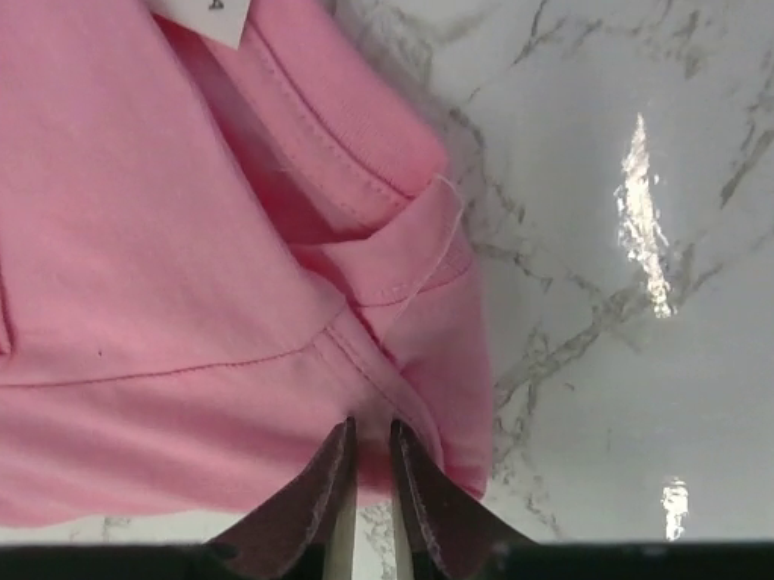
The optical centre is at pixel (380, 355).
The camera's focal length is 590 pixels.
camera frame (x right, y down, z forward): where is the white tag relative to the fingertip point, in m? (-0.029, -0.085, -0.038)
